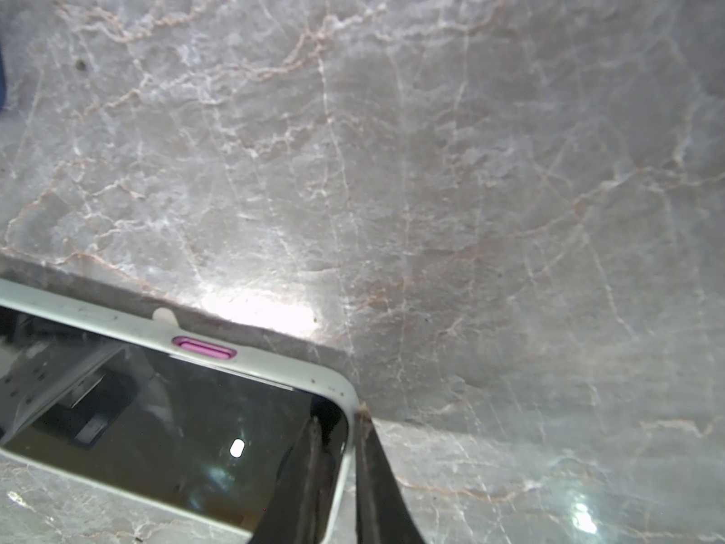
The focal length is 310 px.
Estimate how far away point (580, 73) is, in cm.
6.6
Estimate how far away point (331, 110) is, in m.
0.08
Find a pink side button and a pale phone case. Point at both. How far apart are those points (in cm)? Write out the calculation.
Pink side button: at (203, 347), depth ≈ 9.9 cm
Pale phone case: at (78, 309), depth ≈ 10.2 cm
Difference across the image ≈ 4.5 cm
Depth difference = 10.2 - 9.9 = 0.3 cm
Total distance = √(difference across the image² + depth difference²) = √(4.5² + 0.3²) = 4.5 cm
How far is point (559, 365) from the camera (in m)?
0.09
